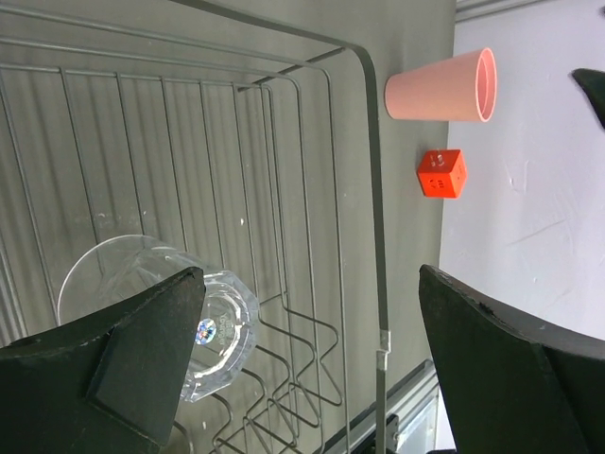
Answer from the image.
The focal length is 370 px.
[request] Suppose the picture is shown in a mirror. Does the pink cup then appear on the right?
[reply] No
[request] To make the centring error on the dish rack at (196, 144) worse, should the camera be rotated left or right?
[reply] Right
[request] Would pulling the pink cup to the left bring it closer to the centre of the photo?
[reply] Yes
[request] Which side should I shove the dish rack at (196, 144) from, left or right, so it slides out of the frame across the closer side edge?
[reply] Right
